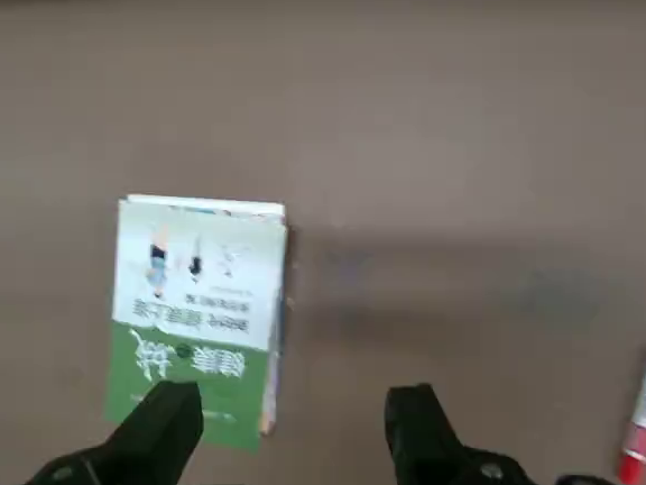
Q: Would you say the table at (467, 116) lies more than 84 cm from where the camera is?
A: No
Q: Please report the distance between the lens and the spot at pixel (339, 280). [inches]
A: 18.0 in
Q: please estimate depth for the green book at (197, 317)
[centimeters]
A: 43.6 cm
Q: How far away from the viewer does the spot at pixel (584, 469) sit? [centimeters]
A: 43.3 cm
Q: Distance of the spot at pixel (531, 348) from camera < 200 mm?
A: No
